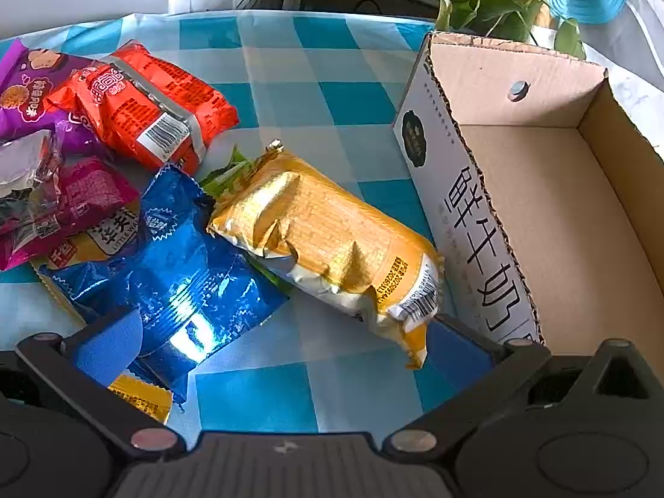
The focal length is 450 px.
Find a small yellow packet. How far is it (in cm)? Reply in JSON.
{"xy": [333, 245], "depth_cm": 18.9}
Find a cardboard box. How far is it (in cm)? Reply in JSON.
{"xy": [568, 240], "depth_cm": 27.0}
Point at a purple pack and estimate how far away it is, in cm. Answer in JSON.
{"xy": [8, 109], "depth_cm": 24.0}
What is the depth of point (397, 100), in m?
0.358
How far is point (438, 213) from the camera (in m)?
0.260
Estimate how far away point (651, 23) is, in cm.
34.0
